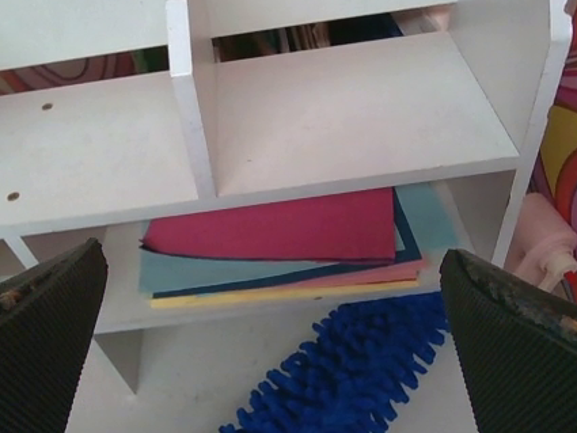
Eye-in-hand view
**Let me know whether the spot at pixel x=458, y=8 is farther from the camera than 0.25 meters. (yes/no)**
Yes

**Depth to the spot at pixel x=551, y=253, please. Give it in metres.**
It's roughly 0.505 meters from the lens.

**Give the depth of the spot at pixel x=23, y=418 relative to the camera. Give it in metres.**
That's 0.104 meters.

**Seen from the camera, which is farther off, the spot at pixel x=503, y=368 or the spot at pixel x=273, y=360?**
I'd go with the spot at pixel x=273, y=360.

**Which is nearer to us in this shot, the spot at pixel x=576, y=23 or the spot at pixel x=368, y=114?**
Going with the spot at pixel x=368, y=114.

